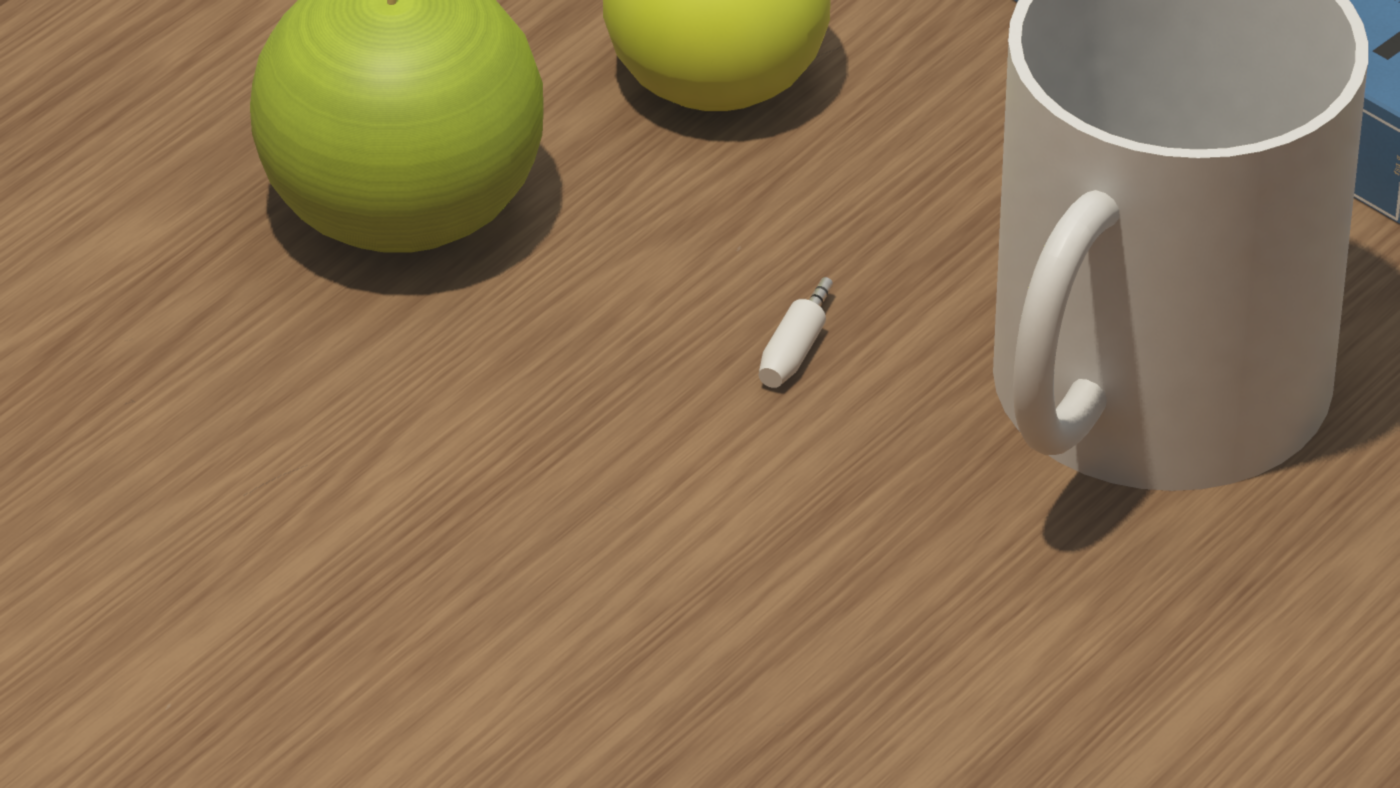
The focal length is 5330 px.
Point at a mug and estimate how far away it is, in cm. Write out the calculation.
Pixel: (1175, 250)
Edge pixels: (1000, 233), (1347, 249)
Size in pixels = √((1347 - 1000)² + (249 - 233)²) = 347 px
True size ≈ 8.6 cm
Distance from the camera = focal length × true size / size in pixels = 5330 × 8.6 / 347 = 132.1 cm
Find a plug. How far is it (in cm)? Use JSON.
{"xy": [794, 337], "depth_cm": 137.4}
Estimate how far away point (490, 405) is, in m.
1.369
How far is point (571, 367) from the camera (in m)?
1.380
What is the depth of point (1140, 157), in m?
1.274
